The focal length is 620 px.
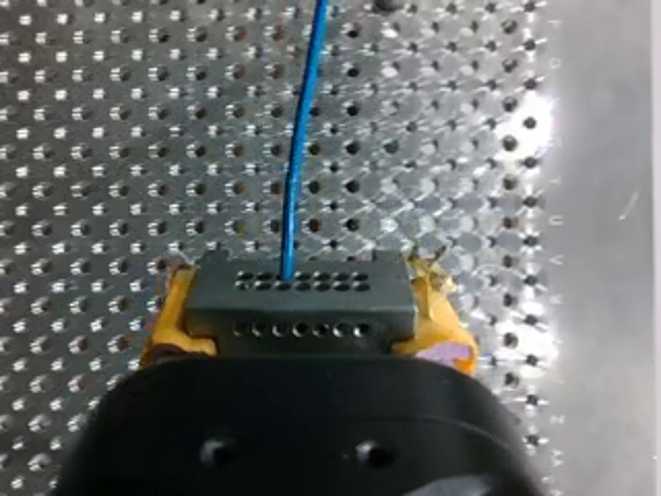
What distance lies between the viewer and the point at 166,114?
0.324 metres

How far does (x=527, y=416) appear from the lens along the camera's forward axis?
0.317m

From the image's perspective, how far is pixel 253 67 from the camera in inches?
12.66

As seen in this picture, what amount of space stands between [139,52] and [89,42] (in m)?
0.027

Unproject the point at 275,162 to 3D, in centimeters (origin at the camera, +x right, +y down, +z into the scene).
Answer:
(-2.8, -4.4, 32.0)

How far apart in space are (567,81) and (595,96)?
16 mm

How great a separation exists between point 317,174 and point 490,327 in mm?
118

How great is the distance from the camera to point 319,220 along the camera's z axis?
0.320 m

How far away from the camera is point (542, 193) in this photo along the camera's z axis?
0.322 metres

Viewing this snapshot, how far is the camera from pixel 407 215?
1.049 ft

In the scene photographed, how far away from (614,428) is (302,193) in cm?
19.6

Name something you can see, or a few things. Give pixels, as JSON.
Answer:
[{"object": "blue cable", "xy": [302, 133]}, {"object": "dark grey connector", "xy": [300, 298]}]

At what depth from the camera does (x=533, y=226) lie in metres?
0.321

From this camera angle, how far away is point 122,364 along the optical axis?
314 mm

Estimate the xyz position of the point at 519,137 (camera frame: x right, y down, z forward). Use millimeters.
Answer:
(96, -56, 323)
